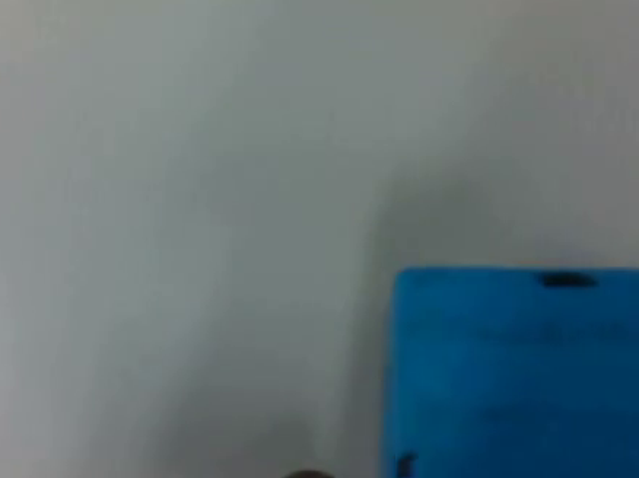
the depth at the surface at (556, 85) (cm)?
About 18.4 cm.
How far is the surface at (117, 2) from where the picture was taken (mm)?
193 mm from the camera.
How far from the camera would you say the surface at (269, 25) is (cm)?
It's roughly 19.0 cm from the lens.
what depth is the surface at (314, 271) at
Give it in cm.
Its depth is about 17.6 cm.
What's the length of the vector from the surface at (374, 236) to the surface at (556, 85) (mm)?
Looks like 48 mm.
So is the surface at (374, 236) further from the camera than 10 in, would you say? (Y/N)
N.
